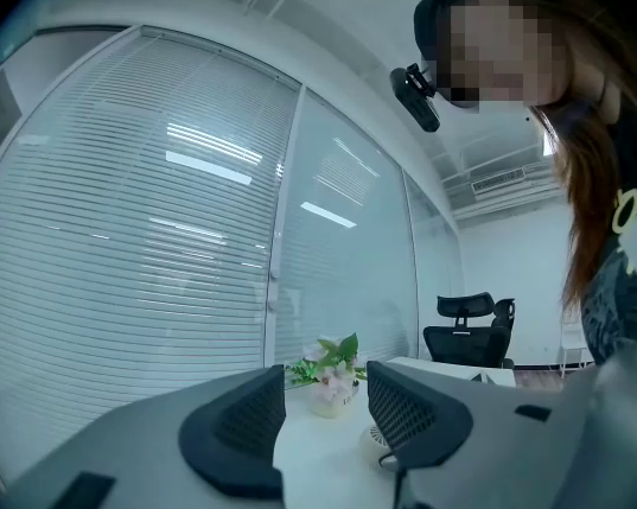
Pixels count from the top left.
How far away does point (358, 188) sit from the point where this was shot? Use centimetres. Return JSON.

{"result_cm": 98.2}

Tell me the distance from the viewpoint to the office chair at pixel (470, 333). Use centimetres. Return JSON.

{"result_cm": 71.9}

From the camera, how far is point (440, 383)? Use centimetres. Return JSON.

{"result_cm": 5.5}

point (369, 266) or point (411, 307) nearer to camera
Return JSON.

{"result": "point (369, 266)"}

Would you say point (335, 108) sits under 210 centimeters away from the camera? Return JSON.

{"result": true}

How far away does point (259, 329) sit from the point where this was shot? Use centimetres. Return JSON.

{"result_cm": 49.7}

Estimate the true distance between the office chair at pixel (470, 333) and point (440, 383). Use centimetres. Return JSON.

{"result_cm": 107.0}

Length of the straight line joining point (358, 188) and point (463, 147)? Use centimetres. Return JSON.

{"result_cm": 247.9}

